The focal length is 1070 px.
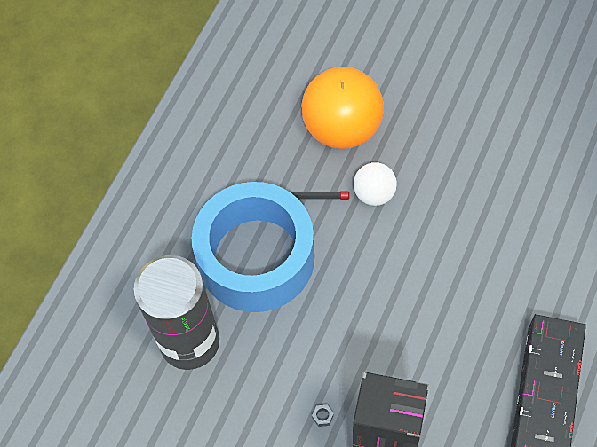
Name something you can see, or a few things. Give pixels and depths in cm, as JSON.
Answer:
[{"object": "nut", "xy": [319, 410], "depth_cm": 91.2}, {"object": "can", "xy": [178, 311], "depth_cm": 82.0}, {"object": "ball", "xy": [375, 184], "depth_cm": 96.8}]

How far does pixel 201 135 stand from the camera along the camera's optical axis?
1.041m

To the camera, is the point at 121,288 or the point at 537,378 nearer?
the point at 537,378

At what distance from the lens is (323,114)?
975mm

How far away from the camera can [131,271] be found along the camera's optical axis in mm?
981

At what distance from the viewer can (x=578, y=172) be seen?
3.305 feet

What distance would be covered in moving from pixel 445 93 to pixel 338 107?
0.137 m

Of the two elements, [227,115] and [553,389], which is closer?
[553,389]

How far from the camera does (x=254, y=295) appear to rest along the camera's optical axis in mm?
924

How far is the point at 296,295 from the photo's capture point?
3.158ft

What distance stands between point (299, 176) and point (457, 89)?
0.594ft

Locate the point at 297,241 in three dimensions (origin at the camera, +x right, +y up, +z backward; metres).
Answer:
(-0.001, -0.016, -0.935)

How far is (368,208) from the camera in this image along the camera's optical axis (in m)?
1.000

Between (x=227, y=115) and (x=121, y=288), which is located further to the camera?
(x=227, y=115)

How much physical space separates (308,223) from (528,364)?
223mm

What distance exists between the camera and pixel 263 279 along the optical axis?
0.921 meters

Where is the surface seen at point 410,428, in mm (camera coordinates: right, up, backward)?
(76, -140, -728)

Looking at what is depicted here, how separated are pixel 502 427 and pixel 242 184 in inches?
12.21
